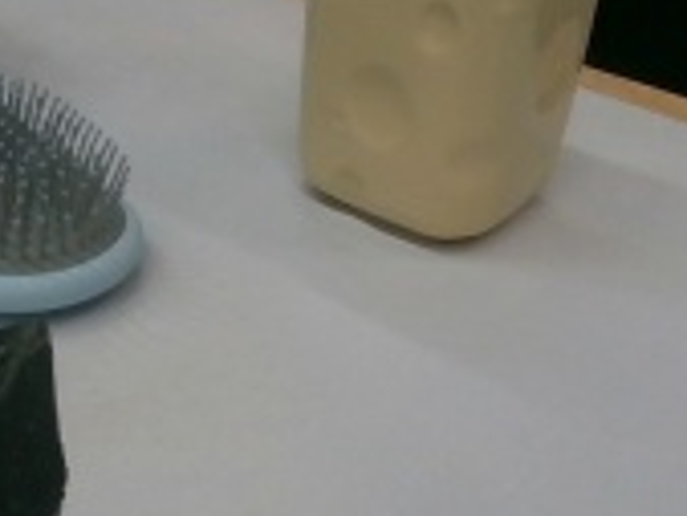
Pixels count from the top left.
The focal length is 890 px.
(1) Could you estimate how far the yellow cup at pixel (457, 42) is from the camera? (in inches) Tell me briefly. Write 'missing' for anything that's not in the picture.
Solution: Estimated at 11.0 in.
(2) Say how far the point at (270, 375) is from the point at (404, 359). (in inches) Tell me briefly.
Solution: 1.6 in or so.
